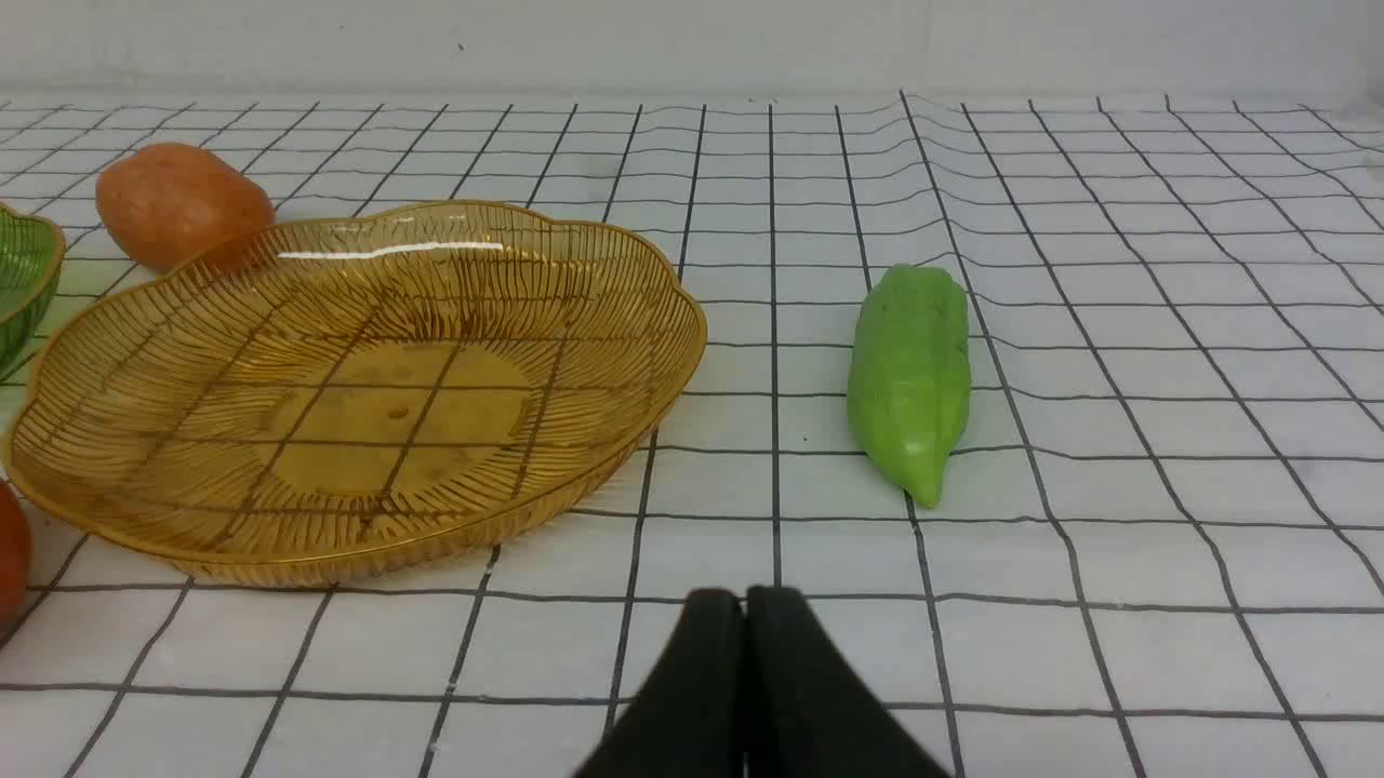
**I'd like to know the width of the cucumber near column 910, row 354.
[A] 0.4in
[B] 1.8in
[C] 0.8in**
B

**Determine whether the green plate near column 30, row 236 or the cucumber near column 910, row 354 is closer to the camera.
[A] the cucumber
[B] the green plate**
A

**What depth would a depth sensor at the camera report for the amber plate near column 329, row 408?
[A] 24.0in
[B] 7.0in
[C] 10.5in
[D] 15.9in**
D

